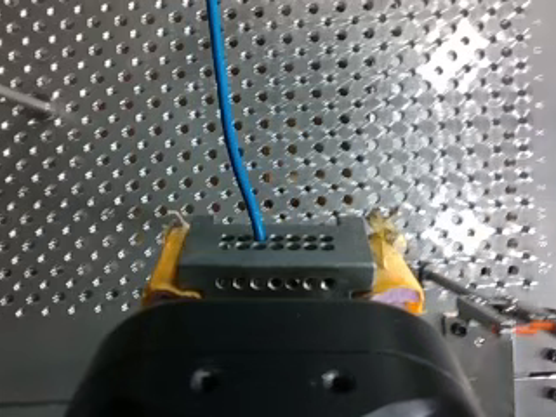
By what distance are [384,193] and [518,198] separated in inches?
3.94

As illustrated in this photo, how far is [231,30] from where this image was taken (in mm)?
393

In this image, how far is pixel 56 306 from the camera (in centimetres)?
39.8

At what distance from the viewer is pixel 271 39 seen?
1.288 feet

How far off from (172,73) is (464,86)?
21.7cm

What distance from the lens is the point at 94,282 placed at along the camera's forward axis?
397mm

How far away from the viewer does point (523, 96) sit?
1.287ft

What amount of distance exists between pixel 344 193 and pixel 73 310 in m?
0.23

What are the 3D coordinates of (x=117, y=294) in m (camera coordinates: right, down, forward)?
(-0.124, 0.066, 0.402)

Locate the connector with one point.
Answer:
[273,270]

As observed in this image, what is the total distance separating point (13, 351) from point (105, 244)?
0.11m

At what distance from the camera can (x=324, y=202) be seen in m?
0.40

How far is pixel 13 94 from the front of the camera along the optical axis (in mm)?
395

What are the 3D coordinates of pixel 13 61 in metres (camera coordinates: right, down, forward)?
(-0.197, -0.109, 0.395)

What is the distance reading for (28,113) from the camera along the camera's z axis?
39.4 centimetres
